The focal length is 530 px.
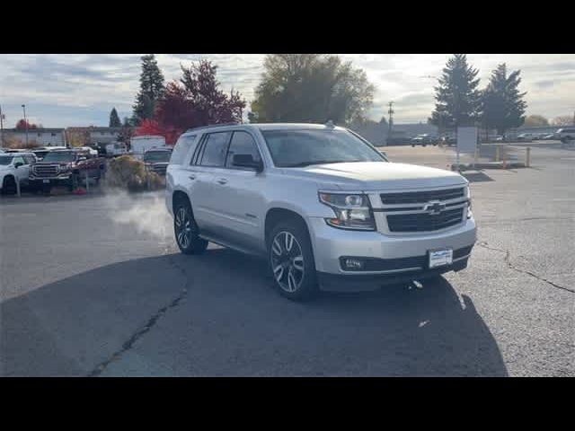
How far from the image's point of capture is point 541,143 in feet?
230

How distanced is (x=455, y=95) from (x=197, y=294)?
260ft

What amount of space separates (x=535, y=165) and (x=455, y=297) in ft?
90.4

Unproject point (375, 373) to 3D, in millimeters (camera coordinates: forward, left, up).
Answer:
(4070, -675, -1214)

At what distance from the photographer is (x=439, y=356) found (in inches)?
171

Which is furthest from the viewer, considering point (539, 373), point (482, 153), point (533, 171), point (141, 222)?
point (482, 153)

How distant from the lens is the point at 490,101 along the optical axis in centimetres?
7881

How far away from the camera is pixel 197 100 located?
37562mm

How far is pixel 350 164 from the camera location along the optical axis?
20.9ft

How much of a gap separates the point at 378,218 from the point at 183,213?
423 centimetres

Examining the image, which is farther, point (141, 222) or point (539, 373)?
point (141, 222)

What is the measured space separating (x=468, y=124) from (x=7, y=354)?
8227 centimetres

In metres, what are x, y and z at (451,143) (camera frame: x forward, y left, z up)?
(74.75, -23.19, 10.23)

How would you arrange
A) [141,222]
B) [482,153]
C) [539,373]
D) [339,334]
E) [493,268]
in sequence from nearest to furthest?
1. [539,373]
2. [339,334]
3. [493,268]
4. [141,222]
5. [482,153]

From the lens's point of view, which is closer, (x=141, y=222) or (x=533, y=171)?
(x=141, y=222)

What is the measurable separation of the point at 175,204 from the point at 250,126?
2428 mm

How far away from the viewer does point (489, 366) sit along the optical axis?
4.11m

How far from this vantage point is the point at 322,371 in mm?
4113

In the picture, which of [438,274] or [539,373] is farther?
[438,274]

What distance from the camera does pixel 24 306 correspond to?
5980 mm

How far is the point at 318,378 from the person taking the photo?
13.1 ft

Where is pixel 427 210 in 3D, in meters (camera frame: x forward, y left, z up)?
(5.37, -1.42, 0.05)

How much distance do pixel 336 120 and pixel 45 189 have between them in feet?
133
